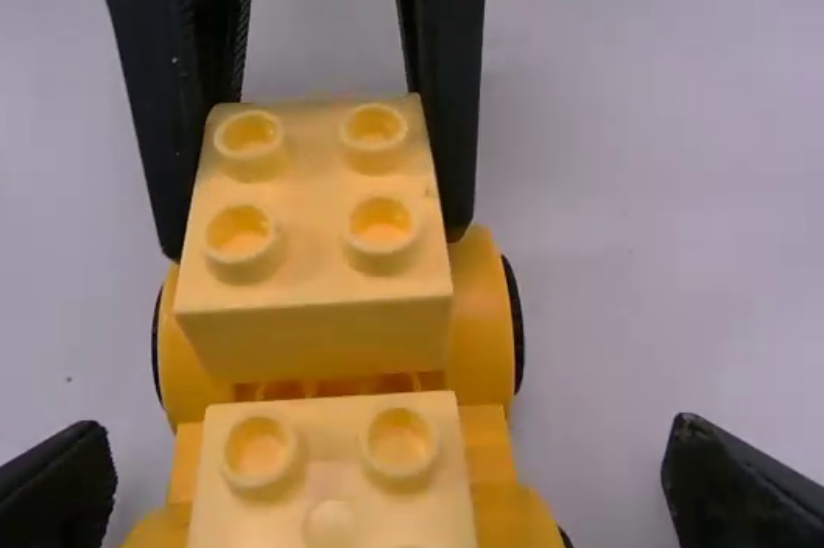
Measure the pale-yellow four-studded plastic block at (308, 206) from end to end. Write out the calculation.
Real size ≈ 4.1 cm
Endpoints: (303, 102), (318, 379)
Size in the image = sqrt((318 - 303)^2 + (379 - 102)^2) = 277 px
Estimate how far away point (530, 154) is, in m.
0.162
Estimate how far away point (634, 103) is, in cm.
17.5
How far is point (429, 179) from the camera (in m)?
0.082
